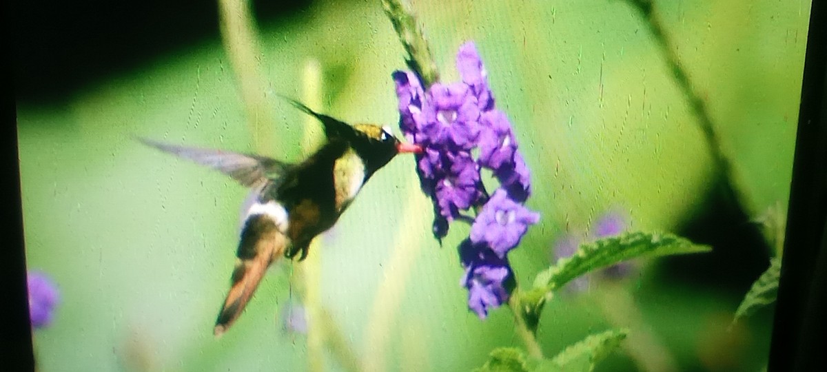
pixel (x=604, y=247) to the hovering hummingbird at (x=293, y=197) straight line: 0.076 metres
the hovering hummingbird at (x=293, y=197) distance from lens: 0.200 metres
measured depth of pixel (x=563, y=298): 0.206 metres
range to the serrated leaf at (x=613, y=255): 0.205 metres
